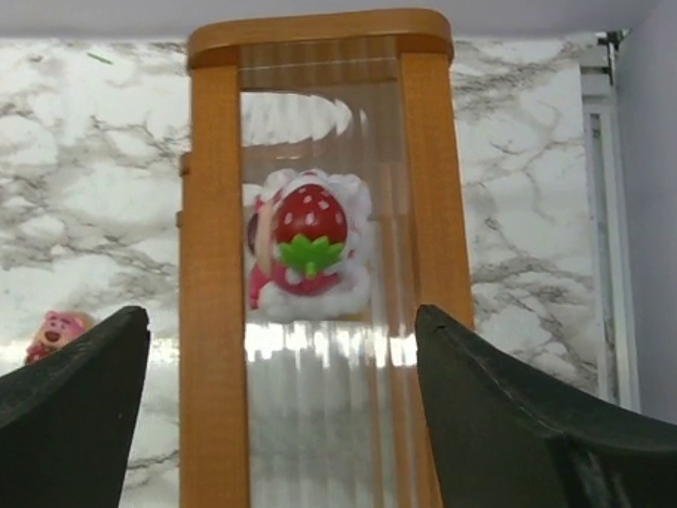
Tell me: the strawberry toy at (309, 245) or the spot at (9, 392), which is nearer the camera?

spot at (9, 392)

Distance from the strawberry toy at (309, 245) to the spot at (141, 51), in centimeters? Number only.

47.1

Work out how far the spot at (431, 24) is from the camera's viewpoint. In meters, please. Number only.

0.222

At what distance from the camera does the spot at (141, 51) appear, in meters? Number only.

0.559

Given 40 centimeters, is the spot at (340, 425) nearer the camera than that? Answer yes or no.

yes

